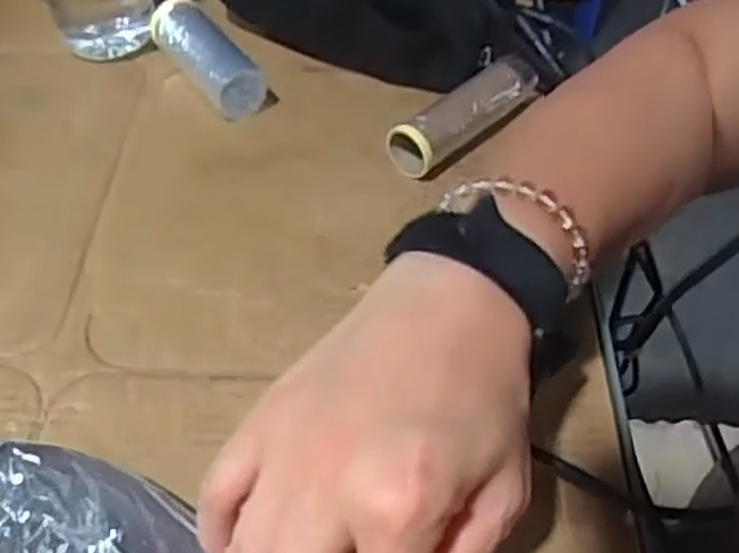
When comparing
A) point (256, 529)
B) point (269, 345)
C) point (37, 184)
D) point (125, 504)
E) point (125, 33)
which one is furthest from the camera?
point (125, 33)

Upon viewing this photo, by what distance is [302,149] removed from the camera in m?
0.490

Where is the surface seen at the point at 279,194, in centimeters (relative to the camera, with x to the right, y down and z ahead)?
(-5.0, -4.5, 46.1)

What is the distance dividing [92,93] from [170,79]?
0.049 meters

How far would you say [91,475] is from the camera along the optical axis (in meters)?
0.319

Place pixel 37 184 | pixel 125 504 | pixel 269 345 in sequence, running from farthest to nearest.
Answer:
1. pixel 37 184
2. pixel 269 345
3. pixel 125 504

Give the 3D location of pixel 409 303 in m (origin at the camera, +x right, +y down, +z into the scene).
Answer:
(0.013, 0.009, 0.268)

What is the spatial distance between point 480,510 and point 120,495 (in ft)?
0.471

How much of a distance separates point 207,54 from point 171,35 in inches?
1.64

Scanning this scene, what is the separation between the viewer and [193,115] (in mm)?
502

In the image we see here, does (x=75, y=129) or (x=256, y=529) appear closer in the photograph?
(x=256, y=529)

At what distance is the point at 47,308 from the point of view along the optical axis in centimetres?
40.3

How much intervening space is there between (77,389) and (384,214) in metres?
0.181

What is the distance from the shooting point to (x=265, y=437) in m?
0.258

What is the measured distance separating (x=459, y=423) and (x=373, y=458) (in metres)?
0.029

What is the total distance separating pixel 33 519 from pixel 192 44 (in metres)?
0.299

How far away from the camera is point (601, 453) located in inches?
13.88

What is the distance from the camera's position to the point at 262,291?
41.5 centimetres

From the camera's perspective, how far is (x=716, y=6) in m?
0.390

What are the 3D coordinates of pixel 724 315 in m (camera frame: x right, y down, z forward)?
(0.566, 0.062, 1.313)

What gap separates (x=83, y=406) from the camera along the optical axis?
366mm

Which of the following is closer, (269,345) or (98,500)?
(98,500)

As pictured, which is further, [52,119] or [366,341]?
[52,119]
